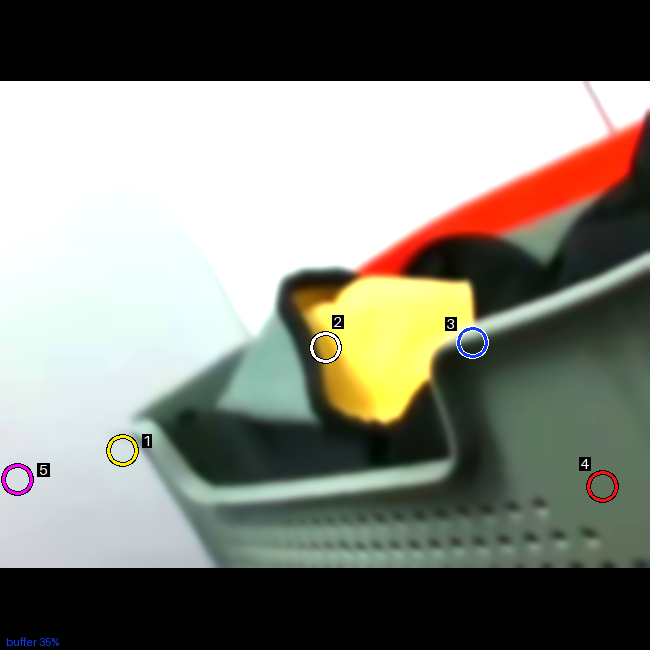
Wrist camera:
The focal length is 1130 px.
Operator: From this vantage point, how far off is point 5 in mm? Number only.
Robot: 800
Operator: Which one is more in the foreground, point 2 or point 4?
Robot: point 4
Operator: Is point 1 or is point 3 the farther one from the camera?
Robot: point 1
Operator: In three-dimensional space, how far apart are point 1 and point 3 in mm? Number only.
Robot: 583
